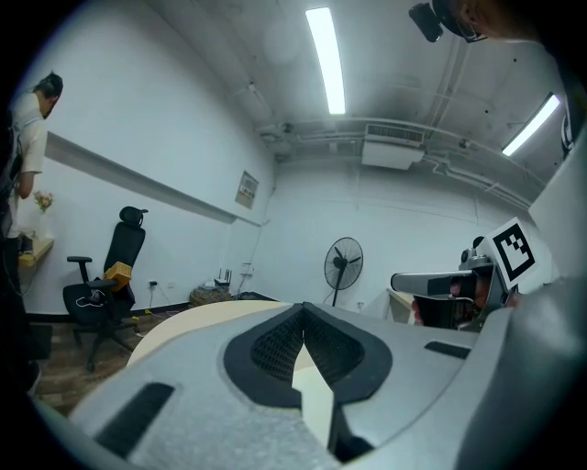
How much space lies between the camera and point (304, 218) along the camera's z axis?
2.52 meters

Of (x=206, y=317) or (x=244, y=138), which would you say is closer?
(x=206, y=317)

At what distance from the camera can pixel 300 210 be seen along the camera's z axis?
2.57 metres

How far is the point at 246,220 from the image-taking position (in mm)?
2335

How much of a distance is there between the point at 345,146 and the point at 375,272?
2334 millimetres

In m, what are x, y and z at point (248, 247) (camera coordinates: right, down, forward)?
(-0.880, 0.237, 2.460)

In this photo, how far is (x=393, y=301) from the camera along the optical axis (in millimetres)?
1816

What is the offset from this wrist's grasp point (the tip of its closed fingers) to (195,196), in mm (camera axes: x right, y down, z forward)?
(-1174, -492, 1271)

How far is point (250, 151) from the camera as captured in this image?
2.08 m

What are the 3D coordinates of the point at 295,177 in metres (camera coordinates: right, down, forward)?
(-0.007, -1.168, 2.722)

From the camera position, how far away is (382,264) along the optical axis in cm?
201.8

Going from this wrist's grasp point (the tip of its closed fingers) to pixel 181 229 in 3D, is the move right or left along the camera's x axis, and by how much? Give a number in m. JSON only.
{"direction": "left", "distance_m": 1.356}

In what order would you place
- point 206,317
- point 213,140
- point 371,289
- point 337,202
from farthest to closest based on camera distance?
1. point 337,202
2. point 371,289
3. point 213,140
4. point 206,317

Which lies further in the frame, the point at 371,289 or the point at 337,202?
the point at 337,202

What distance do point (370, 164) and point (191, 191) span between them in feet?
9.13

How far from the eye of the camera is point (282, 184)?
9.142 ft

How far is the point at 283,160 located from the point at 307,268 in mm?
2308

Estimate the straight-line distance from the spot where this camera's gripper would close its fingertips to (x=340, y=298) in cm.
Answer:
235.9

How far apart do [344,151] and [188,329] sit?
10.318ft

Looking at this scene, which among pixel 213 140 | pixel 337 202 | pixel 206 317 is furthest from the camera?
pixel 337 202

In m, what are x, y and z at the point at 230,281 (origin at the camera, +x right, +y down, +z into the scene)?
(-1.103, 0.791, 2.148)

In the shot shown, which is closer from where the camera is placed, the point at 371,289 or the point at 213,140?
the point at 213,140

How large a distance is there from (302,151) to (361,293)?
2.89 meters

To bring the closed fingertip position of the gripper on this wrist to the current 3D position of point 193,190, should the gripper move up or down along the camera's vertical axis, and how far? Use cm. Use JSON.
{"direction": "up", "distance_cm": 56.0}

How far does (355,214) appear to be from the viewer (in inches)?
89.58

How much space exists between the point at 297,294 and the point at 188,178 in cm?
233.1

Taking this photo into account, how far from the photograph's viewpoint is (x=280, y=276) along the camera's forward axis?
2.46m
